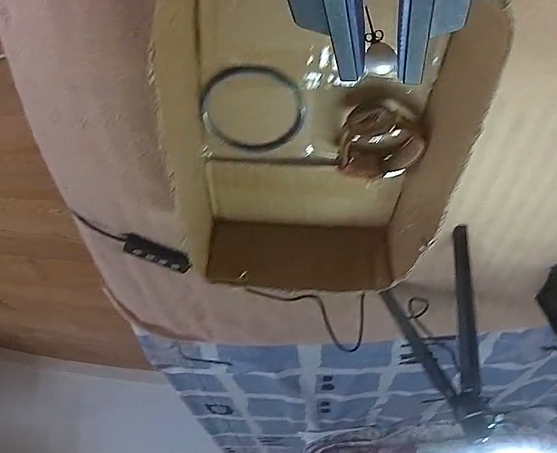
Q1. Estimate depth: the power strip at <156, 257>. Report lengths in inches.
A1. Approximately 17.8 inches.

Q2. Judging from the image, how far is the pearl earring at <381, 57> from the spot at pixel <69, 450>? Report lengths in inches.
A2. Approximately 73.1 inches.

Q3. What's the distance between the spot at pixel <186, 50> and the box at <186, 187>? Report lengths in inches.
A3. Approximately 3.7 inches.

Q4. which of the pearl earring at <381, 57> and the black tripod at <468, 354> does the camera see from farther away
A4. The black tripod.

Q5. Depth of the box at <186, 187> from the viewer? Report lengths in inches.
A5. Approximately 12.4 inches.

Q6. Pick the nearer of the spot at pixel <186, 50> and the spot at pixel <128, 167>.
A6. The spot at pixel <186, 50>.

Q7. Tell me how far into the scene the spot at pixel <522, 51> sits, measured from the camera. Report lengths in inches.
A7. Approximately 10.1 inches.

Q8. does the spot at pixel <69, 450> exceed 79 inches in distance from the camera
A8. Nope.

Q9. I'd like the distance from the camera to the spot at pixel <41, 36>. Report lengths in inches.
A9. Approximately 10.8 inches.

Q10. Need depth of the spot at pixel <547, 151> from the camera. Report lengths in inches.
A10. Approximately 12.9 inches.

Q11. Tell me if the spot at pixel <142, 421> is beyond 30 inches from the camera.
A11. Yep.

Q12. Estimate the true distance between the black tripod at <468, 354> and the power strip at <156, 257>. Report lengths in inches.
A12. Approximately 12.3 inches.

